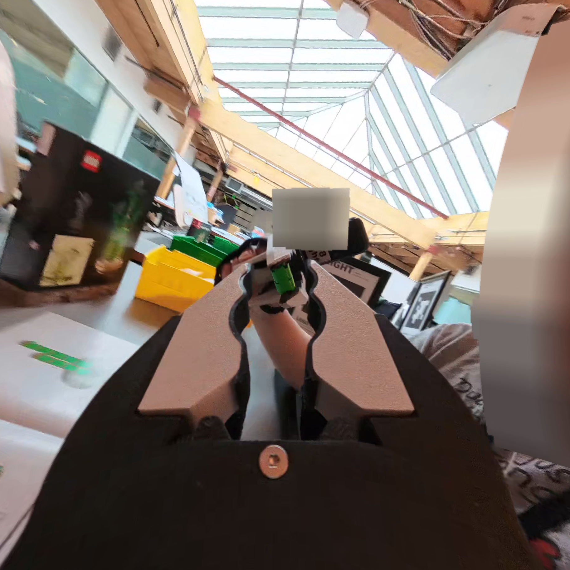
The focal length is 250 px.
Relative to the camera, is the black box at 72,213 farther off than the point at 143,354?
Yes
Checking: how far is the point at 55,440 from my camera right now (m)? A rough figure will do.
0.22
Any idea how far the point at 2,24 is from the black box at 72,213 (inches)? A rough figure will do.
208
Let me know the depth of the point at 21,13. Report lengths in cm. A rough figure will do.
327
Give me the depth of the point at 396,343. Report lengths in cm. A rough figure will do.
8
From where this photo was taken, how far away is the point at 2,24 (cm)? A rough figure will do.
313
